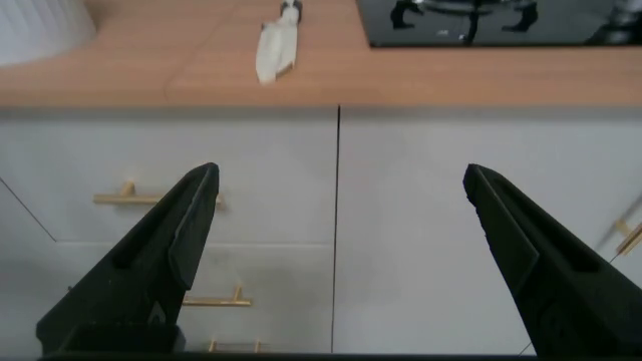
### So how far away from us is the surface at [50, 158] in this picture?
About 14.1 in.

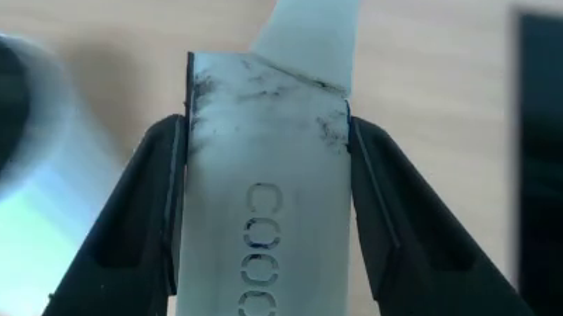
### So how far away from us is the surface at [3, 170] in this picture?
About 10.4 in.

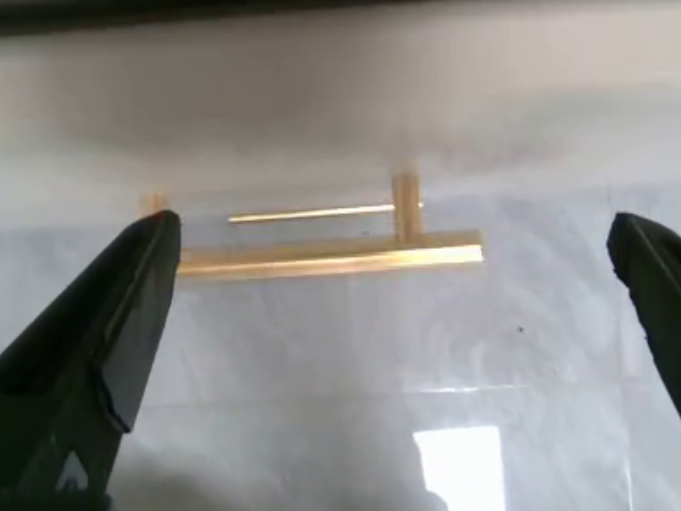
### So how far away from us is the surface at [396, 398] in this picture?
About 26.2 in.

